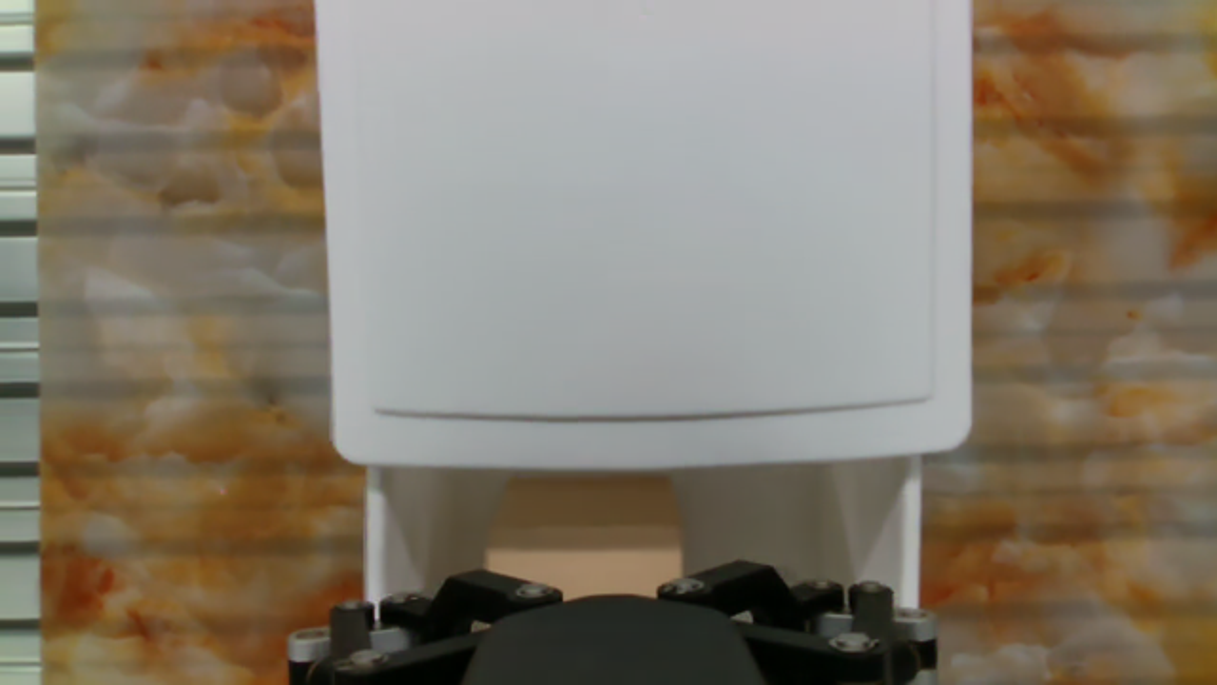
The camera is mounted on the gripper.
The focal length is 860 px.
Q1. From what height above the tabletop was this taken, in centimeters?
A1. About 42.5 cm.

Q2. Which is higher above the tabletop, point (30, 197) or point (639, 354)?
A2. Point (639, 354).

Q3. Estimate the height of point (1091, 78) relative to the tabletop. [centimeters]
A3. About 0.0 cm.

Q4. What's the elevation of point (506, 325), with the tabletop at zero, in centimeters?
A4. About 20.1 cm.

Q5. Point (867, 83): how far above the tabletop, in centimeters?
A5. About 20.1 cm.

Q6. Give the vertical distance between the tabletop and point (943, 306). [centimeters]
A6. About 20.0 cm.

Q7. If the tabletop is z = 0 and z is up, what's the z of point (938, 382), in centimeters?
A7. About 20.0 cm.

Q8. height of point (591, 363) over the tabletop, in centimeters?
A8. About 20.1 cm.

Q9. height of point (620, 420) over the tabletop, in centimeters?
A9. About 20.0 cm.

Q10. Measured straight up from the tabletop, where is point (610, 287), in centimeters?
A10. About 20.1 cm.

